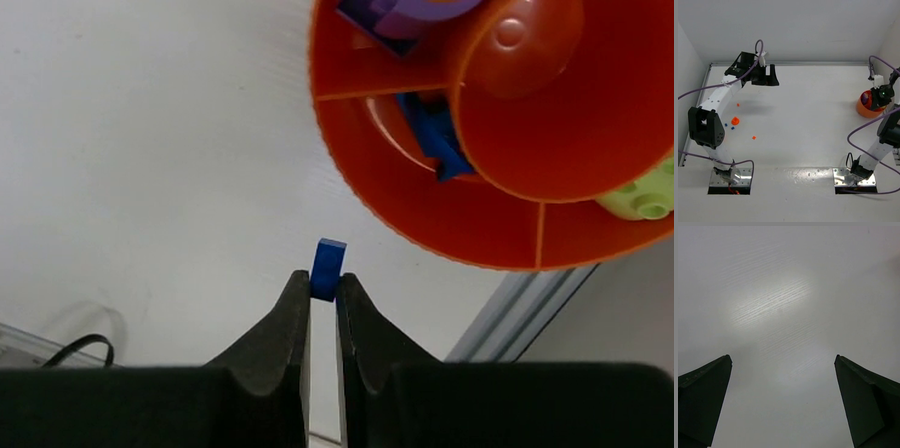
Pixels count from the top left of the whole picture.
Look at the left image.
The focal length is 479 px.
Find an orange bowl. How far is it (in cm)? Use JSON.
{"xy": [360, 158], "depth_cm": 18.6}
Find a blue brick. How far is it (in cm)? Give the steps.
Pixel: (326, 266)
Edges: (318, 299), (334, 240)
Span in the image = √((334 - 318)² + (299 - 240)²) = 61 px
Actual span ≈ 1.8 cm
Depth = focal length × actual span / span in the image = 479 × 1.8 / 61 = 14.1 cm
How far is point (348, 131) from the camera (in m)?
0.186
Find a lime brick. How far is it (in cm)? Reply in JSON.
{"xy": [663, 188], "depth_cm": 15.7}
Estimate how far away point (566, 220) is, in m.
0.185
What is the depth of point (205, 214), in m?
0.299
